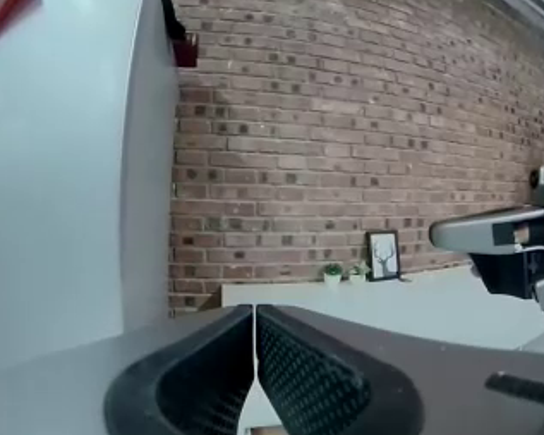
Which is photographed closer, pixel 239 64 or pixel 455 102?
pixel 239 64

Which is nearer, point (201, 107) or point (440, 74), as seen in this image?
point (201, 107)

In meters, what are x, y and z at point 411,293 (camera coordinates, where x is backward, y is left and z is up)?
(-0.915, -0.516, -0.289)

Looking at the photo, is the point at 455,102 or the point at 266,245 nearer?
the point at 266,245

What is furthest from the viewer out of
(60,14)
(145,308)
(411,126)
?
(411,126)

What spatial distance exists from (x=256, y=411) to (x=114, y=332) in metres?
0.262

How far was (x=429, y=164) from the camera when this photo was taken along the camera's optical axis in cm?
110.9

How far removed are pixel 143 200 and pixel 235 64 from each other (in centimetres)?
70.0

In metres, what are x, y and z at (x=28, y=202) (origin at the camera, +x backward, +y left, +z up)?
(-0.256, 0.314, 0.010)

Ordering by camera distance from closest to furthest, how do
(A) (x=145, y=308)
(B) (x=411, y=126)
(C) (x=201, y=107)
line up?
(A) (x=145, y=308) < (C) (x=201, y=107) < (B) (x=411, y=126)

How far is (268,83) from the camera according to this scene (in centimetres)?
90.3

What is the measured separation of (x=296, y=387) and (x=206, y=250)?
877 mm

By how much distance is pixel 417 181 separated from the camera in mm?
1101

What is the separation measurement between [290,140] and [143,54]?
68.0 centimetres

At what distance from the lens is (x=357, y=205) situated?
104.2 cm

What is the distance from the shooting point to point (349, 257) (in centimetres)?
106.0

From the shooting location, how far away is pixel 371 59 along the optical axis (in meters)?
0.986

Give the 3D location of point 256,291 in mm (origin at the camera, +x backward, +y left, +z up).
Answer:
(-921, 53, -265)

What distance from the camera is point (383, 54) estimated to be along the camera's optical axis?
99.7 cm

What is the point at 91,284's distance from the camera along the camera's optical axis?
0.292 m

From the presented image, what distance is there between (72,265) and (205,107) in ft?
2.440

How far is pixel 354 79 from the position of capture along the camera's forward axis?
97.8cm

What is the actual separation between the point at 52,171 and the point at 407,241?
1.249 meters
